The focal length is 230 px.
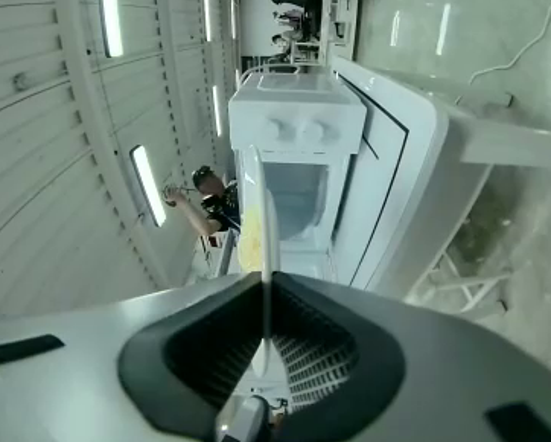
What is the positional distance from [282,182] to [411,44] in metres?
1.478

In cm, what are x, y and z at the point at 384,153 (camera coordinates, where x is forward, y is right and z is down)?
(33.1, 17.2, -10.0)

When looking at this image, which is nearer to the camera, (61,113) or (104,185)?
(61,113)

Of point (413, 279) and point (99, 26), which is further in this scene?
point (99, 26)

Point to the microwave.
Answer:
(302, 159)

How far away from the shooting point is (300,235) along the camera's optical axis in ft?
2.273

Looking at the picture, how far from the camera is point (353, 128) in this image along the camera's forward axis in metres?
0.362

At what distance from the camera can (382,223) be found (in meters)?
0.357

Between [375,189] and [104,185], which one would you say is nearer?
[375,189]

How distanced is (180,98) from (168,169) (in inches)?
48.71

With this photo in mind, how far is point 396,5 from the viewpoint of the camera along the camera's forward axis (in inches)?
47.27

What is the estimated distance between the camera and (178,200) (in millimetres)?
1314

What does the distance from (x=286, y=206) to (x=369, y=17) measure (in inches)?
95.86

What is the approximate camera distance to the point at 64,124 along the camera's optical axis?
1.458 meters

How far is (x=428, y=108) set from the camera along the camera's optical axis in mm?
210

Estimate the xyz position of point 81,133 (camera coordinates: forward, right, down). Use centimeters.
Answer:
(168.2, -187.3, -73.8)

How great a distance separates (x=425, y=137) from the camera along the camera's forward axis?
22.6 centimetres

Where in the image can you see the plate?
(262,211)

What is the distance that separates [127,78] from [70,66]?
0.960 m
